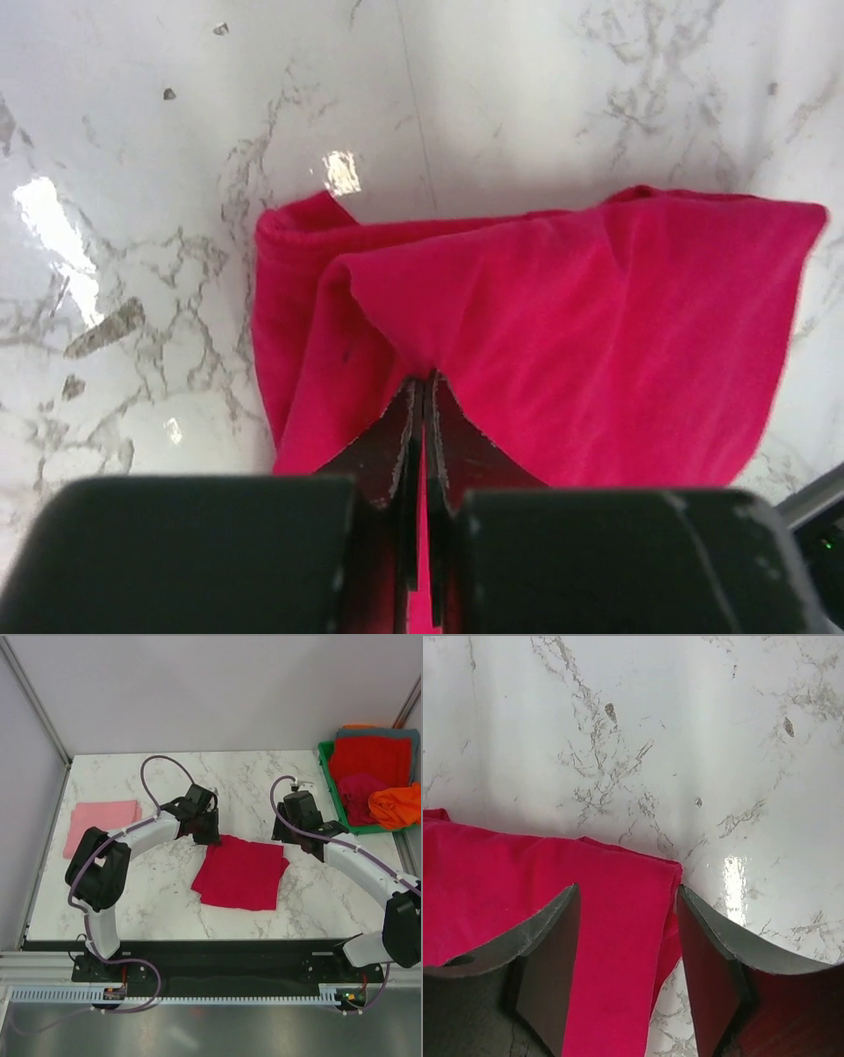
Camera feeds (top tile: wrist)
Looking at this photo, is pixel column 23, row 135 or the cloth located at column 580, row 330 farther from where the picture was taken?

The cloth located at column 580, row 330 is the more distant one.

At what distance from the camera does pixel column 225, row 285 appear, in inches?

Looks like 6.4 inches.

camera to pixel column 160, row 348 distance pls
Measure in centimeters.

About 16.2 centimeters from the camera.

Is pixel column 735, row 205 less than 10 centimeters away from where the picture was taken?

no

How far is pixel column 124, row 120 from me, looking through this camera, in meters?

0.137 meters from the camera.

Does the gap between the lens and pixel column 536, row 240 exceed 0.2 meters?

no

